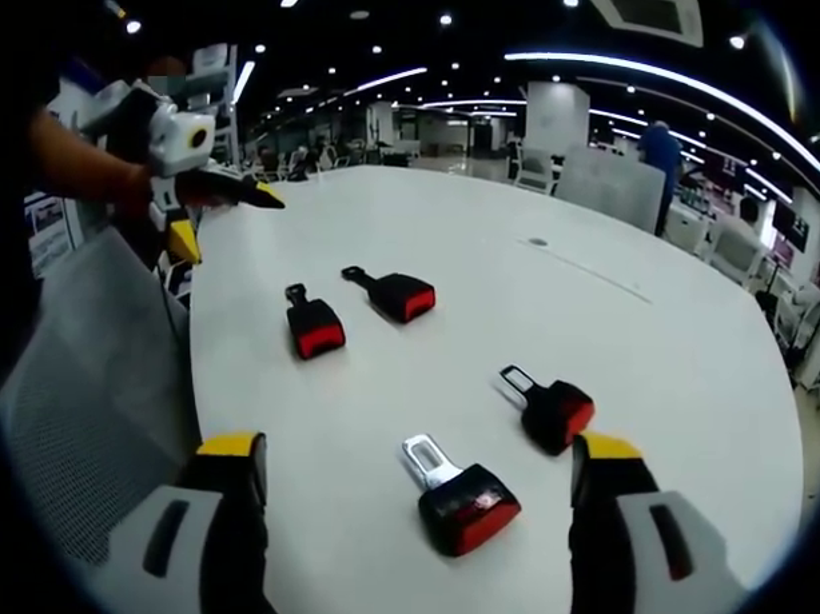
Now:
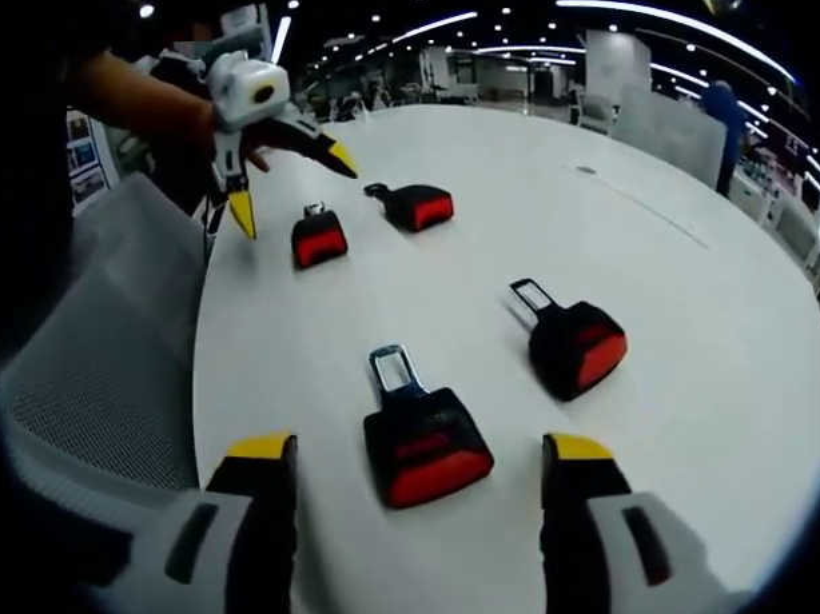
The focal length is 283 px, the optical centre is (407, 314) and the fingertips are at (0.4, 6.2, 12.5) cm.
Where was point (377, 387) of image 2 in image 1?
[415, 471]
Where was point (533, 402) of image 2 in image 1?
[536, 464]
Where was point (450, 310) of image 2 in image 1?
[453, 397]
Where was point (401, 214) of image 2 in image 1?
[388, 304]
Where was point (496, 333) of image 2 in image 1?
[493, 413]
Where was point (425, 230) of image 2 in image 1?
[412, 320]
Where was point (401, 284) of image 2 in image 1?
[404, 376]
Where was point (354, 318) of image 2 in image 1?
[371, 411]
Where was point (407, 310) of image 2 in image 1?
[417, 400]
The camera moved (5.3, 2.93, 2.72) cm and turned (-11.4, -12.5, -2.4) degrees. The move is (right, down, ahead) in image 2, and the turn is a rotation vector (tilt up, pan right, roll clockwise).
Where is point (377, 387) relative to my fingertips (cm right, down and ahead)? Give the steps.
Match in image 1: (415, 471)
Lens distortion: large, but it has little effect on this depth
Corrected for the turn = (415, 471) rotated by (11.4, 12.5, 2.4) degrees = (470, 408)
Shift in x = 470 - 377 = 93 px
Pixels from centre = 470 - 407 = 63 px
Depth = (focal length × move right - pixels from centre × move ahead) / shift = (283 × 5.3 - 63 × 2.72) / 93 = (1499.9 - 171.36) / 93 = 1328.54 / 93 = 14.3 cm
Right of the camera = (x - centre x) × depth / focal length = (377 - 407) × 14.3 / 283 = -1.5 cm
Down from the camera = (y - centre y) × depth / focal length = (387 - 314) × 14.3 / 283 = 3.7 cm
From the fingertips = (right, down, depth) - fingertips = (-1.5, 3.7, 14.3) - (0.4, 6.2, 12.5) = (-1.9, -2.5, 1.8) cm
Would the fingertips close on that exact spot? no
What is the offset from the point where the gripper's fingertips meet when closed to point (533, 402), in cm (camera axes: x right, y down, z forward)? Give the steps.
Match in image 1: (536, 464)
Lens distortion: too large to triangulate
Estimated depth ≈ 13.3 cm
Right of the camera ≈ 6.6 cm
Down from the camera ≈ 4.7 cm
From the fingertips = (right, down, depth) - fingertips = (6.6, 4.7, 13.3) - (0.4, 6.2, 12.5) = (6.2, -1.5, 0.8) cm
Would the fingertips close on that exact spot? no
